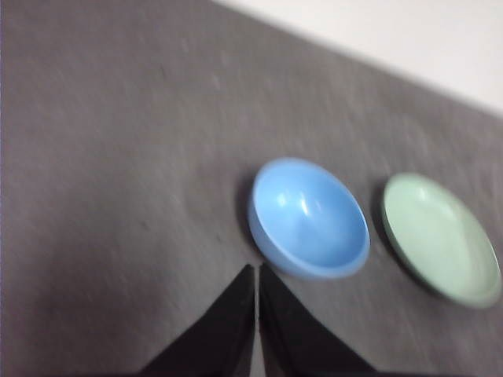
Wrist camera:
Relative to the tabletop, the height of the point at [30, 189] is 0.0cm.
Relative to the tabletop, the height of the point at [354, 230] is 4.3cm.
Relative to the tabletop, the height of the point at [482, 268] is 1.6cm.
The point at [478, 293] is 1.9cm above the tabletop.
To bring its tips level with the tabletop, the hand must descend 19.5cm.
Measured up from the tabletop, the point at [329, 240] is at 1.8cm.
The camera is 29.9cm above the tabletop.
